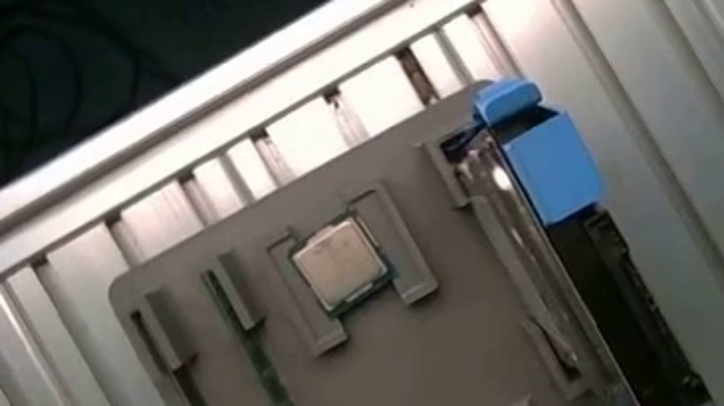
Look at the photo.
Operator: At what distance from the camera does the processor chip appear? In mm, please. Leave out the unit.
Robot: 353
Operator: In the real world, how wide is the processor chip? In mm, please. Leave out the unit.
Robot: 35
